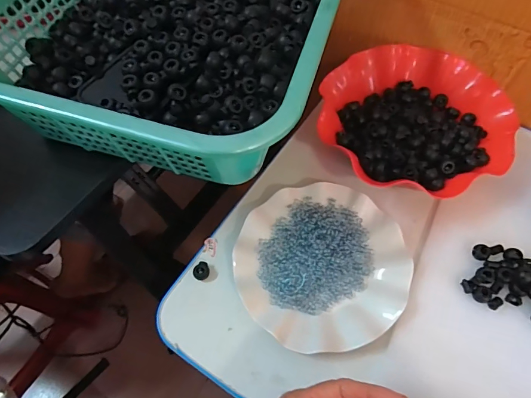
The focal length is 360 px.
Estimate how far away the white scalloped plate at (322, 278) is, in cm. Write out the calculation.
Edges: (232, 267), (414, 267)
Physical size ~ 19.7 cm
Apparent size = 414 - 232 = 182 px
Depth = focal length * physical size / apparent size = 360 * 19.7 / 182 = 39.0 cm
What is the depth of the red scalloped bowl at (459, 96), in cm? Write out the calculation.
Edges: (317, 121), (519, 121)
Physical size ~ 24.9 cm
Apparent size = 519 - 317 = 202 px
Depth = focal length * physical size / apparent size = 360 * 24.9 / 202 = 44.4 cm
